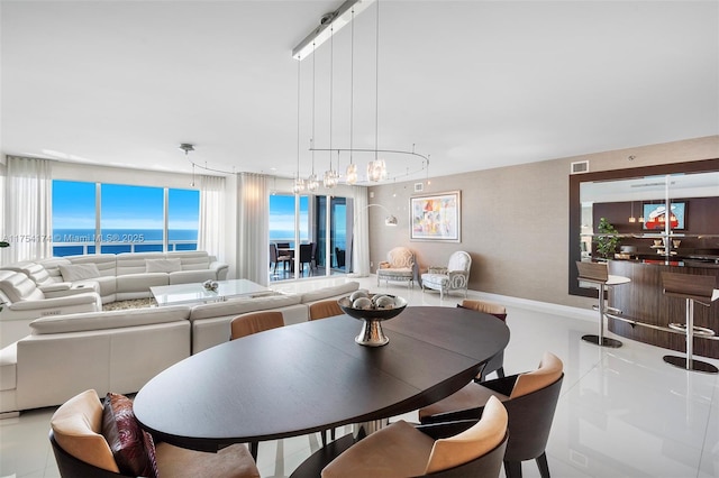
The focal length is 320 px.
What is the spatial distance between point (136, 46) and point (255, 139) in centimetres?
240

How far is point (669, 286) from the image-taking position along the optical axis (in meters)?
3.46

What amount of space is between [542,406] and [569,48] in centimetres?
241

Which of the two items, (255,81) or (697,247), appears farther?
(697,247)

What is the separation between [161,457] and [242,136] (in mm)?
4102

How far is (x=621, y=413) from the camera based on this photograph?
2518 mm

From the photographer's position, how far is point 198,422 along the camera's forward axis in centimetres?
106

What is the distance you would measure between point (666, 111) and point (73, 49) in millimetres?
5513

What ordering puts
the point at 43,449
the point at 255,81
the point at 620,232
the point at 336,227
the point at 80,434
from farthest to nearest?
1. the point at 336,227
2. the point at 620,232
3. the point at 255,81
4. the point at 43,449
5. the point at 80,434

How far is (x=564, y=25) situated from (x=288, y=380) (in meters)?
2.66

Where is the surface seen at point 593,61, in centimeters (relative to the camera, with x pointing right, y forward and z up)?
(182, 250, 138)

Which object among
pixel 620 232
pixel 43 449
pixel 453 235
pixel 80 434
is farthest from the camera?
pixel 453 235

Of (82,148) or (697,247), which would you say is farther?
(82,148)

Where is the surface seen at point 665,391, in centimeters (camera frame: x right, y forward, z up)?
(272, 286, -135)

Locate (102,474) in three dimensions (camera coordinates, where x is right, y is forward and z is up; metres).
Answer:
(-0.76, 0.95, -0.70)

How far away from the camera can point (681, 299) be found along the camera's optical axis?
3.66m

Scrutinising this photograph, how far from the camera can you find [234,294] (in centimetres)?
489

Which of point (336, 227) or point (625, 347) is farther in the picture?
point (336, 227)

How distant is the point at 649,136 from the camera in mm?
4312

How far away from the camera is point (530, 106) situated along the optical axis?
336 centimetres

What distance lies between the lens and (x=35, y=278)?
4.78 metres

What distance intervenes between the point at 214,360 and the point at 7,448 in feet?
5.98

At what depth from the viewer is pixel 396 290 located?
763 cm
